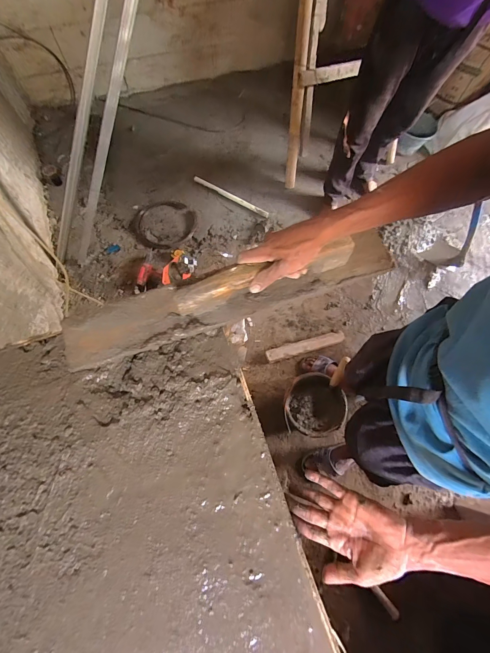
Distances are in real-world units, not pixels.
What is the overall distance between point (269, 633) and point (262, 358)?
1.084 metres

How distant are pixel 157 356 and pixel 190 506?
236 millimetres

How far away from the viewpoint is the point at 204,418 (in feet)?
1.576

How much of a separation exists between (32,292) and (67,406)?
0.983 metres

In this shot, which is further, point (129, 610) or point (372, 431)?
point (372, 431)

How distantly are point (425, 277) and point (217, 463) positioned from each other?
1603 millimetres

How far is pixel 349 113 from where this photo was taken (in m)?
1.278

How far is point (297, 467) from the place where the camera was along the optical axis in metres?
1.290

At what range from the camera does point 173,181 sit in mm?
1907

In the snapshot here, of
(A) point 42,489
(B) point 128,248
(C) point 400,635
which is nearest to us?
(A) point 42,489

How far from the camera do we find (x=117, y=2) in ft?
5.874

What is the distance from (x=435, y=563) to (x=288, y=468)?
0.963 m

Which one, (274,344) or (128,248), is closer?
(274,344)

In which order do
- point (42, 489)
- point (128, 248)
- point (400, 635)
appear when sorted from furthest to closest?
point (128, 248) > point (400, 635) > point (42, 489)

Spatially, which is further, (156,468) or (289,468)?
(289,468)

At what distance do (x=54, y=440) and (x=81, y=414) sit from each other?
0.052 m

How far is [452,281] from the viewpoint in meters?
1.637

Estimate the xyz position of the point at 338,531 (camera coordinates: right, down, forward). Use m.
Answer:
(0.136, 0.300, 0.437)

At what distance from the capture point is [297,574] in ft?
1.362

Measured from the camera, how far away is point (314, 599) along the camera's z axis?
40.7 cm

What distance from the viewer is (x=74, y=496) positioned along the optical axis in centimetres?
44.1

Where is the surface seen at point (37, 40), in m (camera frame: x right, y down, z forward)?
(-1.262, -1.738, 1.813)

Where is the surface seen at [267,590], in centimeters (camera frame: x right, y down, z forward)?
(3.0, 36.1, 40.8)
